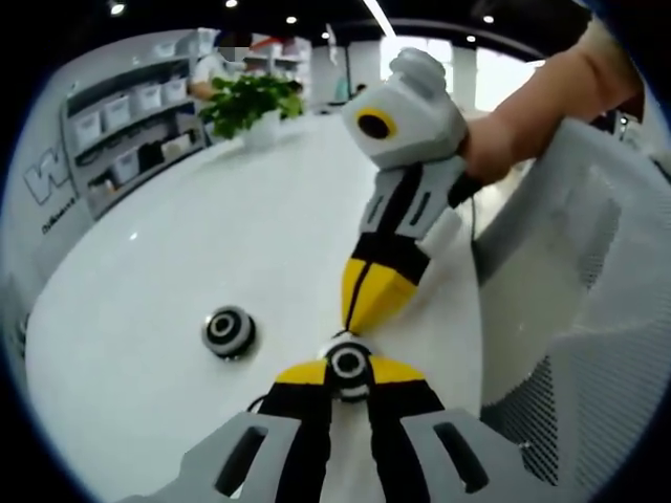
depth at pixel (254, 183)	0.403 m.
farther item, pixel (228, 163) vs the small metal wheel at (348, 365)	Pixel (228, 163).
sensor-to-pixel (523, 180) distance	0.166 m.
